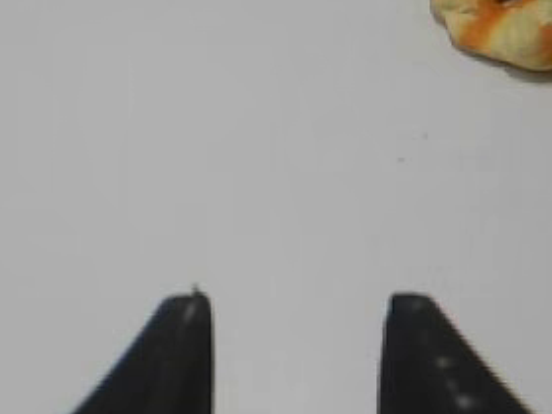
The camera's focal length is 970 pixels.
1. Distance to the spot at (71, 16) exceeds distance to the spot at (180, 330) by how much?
39.9 cm farther.
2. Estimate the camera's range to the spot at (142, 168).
The camera is 43.8 cm from the spot at (142, 168).
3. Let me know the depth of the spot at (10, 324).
Depth: 39.9 cm.
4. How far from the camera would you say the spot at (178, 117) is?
I'd say 45.3 cm.
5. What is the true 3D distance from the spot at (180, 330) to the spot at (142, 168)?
Looks like 33.6 cm.
